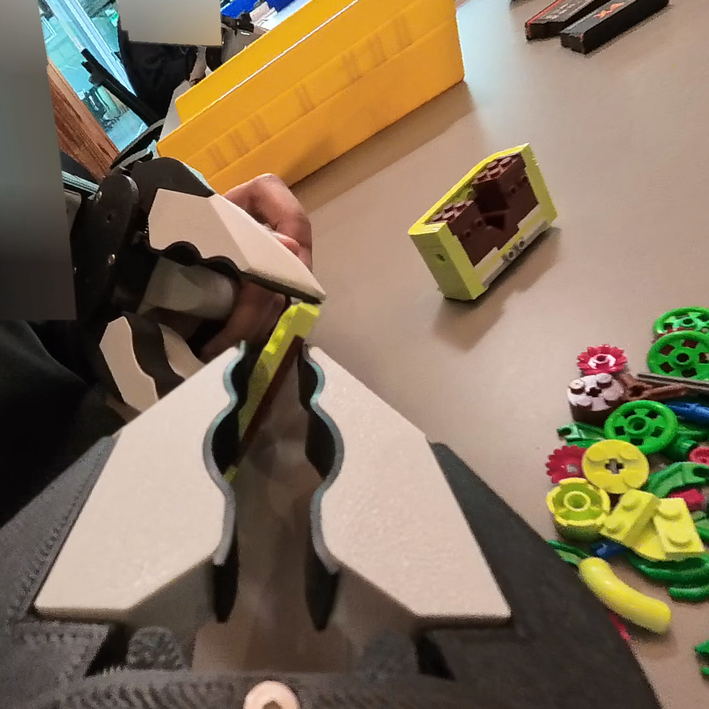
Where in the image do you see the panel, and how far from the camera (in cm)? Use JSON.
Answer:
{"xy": [281, 344], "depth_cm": 13.8}

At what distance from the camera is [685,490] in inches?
6.00

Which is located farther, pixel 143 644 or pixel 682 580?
pixel 682 580

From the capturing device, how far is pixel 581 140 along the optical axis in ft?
1.03

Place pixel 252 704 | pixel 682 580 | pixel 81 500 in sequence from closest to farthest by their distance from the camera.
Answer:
1. pixel 252 704
2. pixel 81 500
3. pixel 682 580

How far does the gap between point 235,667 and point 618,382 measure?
0.17 m

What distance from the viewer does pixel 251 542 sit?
0.20 meters

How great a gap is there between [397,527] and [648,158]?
0.27 meters

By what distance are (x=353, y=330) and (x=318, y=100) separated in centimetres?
26.8

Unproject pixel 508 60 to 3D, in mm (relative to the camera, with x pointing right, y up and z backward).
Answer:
(123, 251, -453)

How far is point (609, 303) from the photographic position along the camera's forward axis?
21.8 centimetres

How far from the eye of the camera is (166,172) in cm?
19.6

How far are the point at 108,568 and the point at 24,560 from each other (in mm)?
13

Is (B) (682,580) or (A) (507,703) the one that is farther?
(B) (682,580)

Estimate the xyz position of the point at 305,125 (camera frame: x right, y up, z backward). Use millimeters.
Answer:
(-52, 210, -446)

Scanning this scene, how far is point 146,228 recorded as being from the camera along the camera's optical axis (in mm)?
209

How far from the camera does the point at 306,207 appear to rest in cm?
43.2

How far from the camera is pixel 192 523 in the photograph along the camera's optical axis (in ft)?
0.23

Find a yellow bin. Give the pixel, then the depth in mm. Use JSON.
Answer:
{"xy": [321, 85], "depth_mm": 428}
